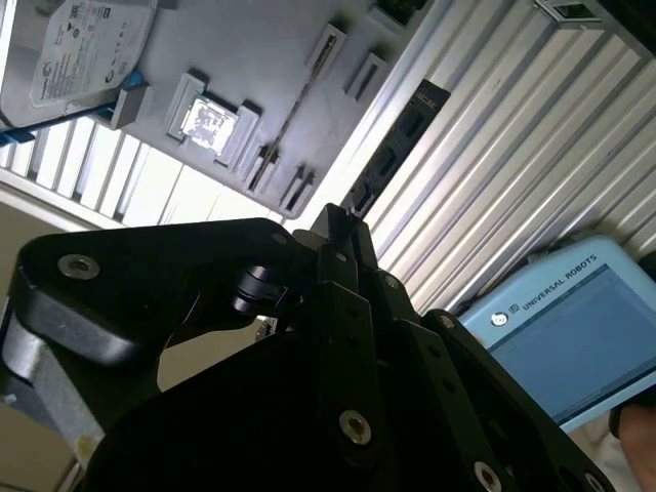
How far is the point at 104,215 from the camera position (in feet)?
1.267

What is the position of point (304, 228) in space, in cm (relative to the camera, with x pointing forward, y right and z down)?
(39.0, -2.1, -1.6)

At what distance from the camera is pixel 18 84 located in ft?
0.651

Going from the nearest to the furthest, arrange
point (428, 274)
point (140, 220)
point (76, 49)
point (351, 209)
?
point (351, 209) → point (76, 49) → point (140, 220) → point (428, 274)

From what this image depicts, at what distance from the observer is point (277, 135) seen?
339mm

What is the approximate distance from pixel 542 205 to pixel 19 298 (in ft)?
1.326

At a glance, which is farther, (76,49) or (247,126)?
(247,126)

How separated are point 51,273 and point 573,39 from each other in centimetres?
37.7

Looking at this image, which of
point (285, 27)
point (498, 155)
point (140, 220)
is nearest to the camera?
point (285, 27)

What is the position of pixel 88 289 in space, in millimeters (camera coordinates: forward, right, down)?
(68, -40, 8)

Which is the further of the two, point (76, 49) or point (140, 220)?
point (140, 220)

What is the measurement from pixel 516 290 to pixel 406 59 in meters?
0.234

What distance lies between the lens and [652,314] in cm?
39.9

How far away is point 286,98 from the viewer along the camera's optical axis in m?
0.326

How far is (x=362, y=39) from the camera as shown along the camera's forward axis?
305mm

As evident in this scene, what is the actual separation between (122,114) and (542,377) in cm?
48.0

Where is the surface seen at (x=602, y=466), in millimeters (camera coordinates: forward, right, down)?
(793, 543, 438)

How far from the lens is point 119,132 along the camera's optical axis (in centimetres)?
34.6

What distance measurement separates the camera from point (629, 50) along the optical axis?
0.314m

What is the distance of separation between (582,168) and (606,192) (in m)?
0.037

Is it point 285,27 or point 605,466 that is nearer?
point 285,27

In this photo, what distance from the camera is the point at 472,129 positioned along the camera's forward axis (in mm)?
344
